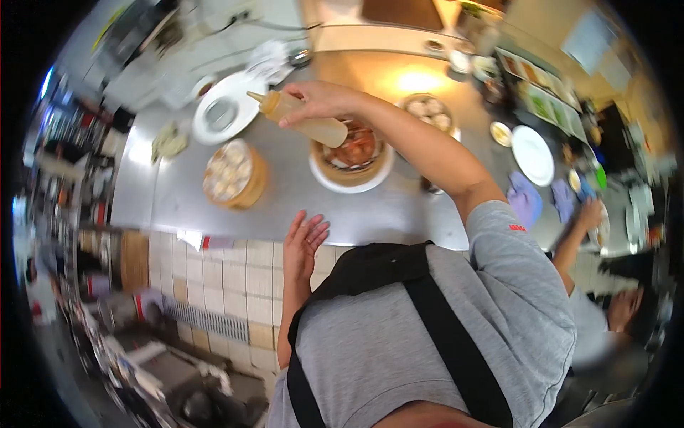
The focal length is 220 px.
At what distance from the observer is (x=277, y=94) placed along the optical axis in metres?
0.256

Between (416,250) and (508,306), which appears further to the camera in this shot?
(416,250)

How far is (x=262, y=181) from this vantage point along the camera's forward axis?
19.40 inches

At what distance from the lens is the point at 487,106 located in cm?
51.0

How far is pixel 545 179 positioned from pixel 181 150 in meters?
1.169

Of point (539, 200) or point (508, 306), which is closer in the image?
point (508, 306)

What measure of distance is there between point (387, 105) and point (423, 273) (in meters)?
0.215

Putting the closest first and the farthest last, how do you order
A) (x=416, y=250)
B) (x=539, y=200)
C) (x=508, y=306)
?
(x=508, y=306) → (x=416, y=250) → (x=539, y=200)

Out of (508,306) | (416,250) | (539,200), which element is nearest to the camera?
(508,306)

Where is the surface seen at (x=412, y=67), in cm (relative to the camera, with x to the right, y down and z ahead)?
(73.7, -182.6, 195.3)

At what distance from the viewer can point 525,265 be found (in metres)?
0.161

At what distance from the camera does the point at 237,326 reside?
1.350m

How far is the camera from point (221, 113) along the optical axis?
1.635 ft

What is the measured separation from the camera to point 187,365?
89.8 cm

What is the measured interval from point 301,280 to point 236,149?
344 millimetres

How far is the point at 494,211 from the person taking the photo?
221mm

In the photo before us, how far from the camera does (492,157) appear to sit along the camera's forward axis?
0.503m

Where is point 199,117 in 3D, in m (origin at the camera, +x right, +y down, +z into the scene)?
(-0.460, -0.332, 0.493)

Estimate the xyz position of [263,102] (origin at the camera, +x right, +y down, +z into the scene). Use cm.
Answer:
(-12.3, -17.5, 26.0)

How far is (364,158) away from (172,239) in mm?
1924

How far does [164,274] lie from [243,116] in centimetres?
183.9

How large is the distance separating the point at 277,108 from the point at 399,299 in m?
0.291
